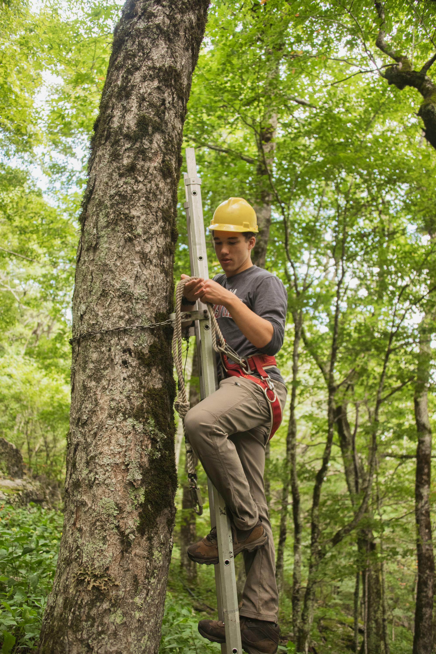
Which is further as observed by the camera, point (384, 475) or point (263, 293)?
point (384, 475)

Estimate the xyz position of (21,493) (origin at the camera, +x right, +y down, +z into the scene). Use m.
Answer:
(-3.82, 3.23, 8.64)

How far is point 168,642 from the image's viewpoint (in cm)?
318

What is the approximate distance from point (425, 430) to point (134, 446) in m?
9.20

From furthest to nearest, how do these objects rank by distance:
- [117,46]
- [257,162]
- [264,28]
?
[257,162] > [264,28] > [117,46]

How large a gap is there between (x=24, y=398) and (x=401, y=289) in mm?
12004

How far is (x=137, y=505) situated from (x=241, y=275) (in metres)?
1.59

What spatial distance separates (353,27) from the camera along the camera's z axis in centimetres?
638

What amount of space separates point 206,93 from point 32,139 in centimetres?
538

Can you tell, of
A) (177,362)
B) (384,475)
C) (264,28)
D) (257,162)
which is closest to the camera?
(177,362)

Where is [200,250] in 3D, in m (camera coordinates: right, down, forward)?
(-0.10, -0.45, 2.61)

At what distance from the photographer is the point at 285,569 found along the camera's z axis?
14.7m

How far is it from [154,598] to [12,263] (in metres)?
20.8

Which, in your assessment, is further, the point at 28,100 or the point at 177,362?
the point at 28,100

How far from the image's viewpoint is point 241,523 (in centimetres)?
238

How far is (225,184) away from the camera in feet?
26.3

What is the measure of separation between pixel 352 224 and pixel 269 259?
285 cm

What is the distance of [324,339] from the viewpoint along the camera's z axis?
10.2 meters

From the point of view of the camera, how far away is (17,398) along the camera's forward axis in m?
14.7

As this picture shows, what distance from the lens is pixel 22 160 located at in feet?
38.5

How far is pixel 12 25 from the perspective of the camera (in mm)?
8953

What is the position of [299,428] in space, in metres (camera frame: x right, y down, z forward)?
(3.80, 4.73, 20.77)
